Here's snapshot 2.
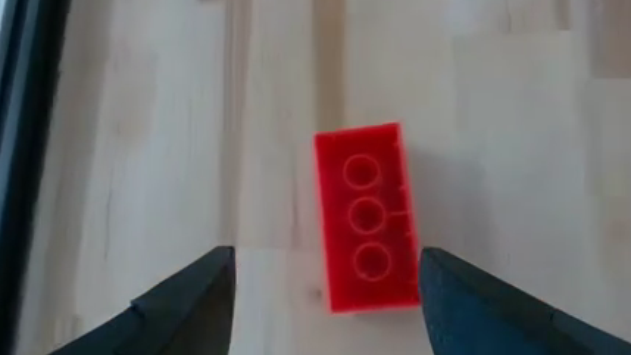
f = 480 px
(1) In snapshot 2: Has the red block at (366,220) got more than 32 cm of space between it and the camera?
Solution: nope
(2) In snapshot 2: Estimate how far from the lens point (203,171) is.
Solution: about 20.5 cm
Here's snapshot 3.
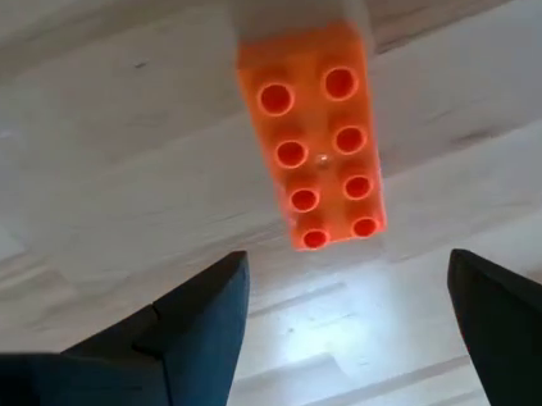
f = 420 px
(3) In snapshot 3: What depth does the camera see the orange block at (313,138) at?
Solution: about 11.2 cm
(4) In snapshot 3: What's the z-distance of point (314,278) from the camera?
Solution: about 17.8 cm
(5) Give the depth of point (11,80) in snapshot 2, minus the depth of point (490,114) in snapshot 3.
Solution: 8.2 cm
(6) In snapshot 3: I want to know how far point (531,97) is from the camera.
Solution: about 12.9 cm
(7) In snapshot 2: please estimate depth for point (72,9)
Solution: about 23.9 cm
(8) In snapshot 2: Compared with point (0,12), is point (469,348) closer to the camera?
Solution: yep
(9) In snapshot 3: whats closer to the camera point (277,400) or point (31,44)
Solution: point (31,44)
